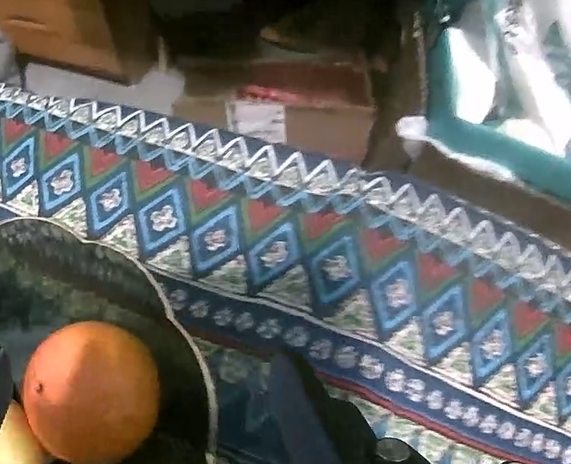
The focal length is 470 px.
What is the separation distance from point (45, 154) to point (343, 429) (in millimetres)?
268

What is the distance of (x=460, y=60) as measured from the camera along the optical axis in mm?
426

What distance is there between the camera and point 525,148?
34.5cm

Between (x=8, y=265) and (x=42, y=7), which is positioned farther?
(x=42, y=7)

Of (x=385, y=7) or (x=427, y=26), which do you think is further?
(x=385, y=7)

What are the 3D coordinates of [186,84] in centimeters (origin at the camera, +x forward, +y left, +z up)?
(68.3, 14.3, 22.6)

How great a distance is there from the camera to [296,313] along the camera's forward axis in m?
0.234

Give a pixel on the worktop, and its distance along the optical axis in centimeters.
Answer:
(311, 232), 25.8 centimeters

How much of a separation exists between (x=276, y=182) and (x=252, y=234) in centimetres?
3.5

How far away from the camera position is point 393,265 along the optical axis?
0.822 feet

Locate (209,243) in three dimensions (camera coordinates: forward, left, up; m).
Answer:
(0.265, 0.043, -0.007)

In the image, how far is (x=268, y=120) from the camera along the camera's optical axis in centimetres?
59.5

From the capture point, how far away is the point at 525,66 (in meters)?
0.377

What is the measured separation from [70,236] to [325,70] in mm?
526

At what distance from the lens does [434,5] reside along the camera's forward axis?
1.353 feet

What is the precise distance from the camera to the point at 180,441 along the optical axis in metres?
0.202

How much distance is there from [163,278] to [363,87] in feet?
1.502
